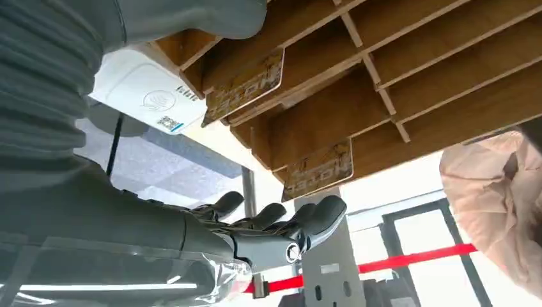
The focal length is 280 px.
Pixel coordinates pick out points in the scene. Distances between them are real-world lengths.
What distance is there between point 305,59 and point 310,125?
5.8 centimetres

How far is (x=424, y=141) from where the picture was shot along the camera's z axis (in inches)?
7.46

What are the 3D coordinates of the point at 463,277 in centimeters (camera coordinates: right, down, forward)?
(187.5, 119.2, 266.9)

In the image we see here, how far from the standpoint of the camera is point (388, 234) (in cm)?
325.3

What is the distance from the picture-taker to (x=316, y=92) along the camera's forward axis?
0.23 metres

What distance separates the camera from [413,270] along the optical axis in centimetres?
289.8

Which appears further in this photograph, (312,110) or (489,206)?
(489,206)

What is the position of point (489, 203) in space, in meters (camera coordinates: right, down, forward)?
(0.547, 0.119, 0.687)

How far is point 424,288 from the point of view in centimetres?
277.5

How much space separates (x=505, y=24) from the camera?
0.14m

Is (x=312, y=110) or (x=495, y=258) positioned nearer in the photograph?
(x=312, y=110)

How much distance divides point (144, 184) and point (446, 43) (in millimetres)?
2190

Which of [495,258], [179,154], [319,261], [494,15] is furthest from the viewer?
[179,154]

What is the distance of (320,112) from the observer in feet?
0.72

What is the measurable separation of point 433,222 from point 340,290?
2.72 metres

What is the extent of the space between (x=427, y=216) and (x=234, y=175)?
7.908 feet

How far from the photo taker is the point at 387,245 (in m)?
3.21
